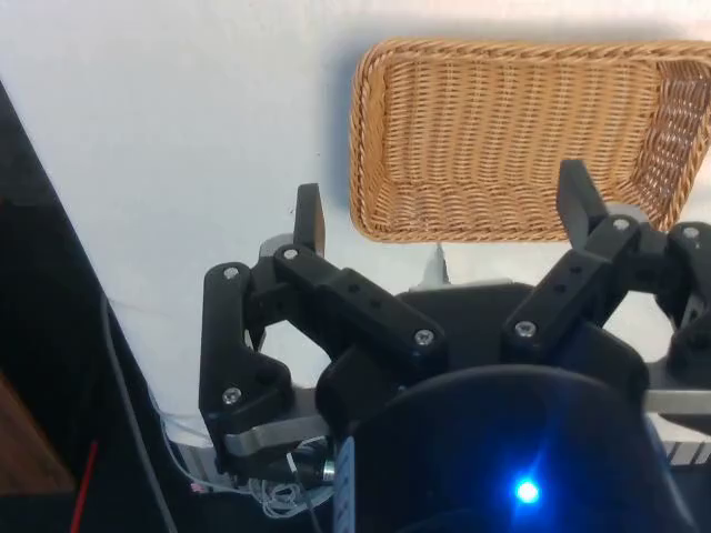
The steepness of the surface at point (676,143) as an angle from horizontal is 77 degrees.
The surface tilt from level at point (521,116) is 2 degrees.
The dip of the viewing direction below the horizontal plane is 46 degrees.
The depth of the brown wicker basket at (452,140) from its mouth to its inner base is 5 cm.
